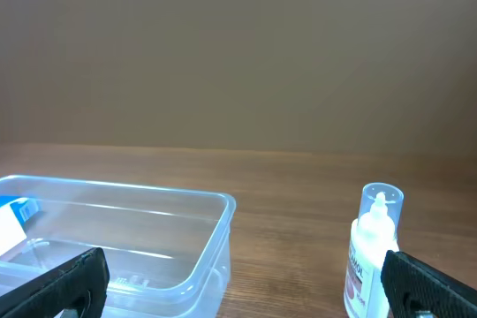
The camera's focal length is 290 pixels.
- In image terms, is the bottle left of the end effector? Write 1 for yes and 0 for no.
- 0
- How far ahead of your fingertips is the bottle, counting only the way the gripper faces?
- 11.1 centimeters
